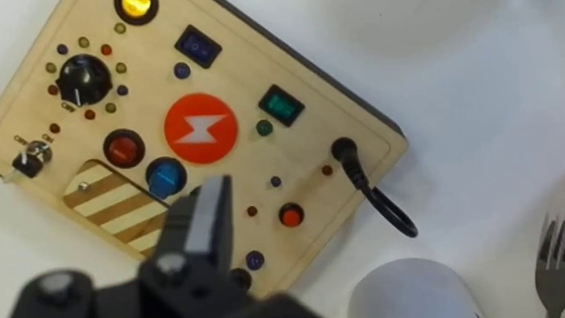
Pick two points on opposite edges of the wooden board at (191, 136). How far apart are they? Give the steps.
Physical span ≈ 19.1 cm
Edges: (37, 36), (337, 232)
Apparent span = sqrt((337 - 37)^2 + (232 - 36)^2) = 358 px
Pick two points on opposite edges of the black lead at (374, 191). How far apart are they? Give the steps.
Physical span ≈ 6.2 cm
Edges: (336, 140), (408, 236)
Apparent span = sqrt((408 - 336)^2 + (236 - 140)^2) = 120 px
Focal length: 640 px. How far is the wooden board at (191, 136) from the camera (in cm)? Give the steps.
Distance = focal length * physical span / apparent span = 640 * 19.1 / 358 = 34.1 cm
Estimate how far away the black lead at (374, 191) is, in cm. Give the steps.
Distance = focal length * physical span / apparent span = 640 * 6.2 / 120 = 33.1 cm
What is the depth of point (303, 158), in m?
0.345
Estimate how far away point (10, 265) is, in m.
0.400
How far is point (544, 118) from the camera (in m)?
0.364
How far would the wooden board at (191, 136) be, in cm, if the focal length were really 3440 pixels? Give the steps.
Distance = focal length * physical span / apparent span = 3440 * 19.1 / 358 = 183.5 cm
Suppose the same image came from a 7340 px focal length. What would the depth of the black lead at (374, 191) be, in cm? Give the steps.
Distance = focal length * physical span / apparent span = 7340 * 6.2 / 120 = 379.2 cm
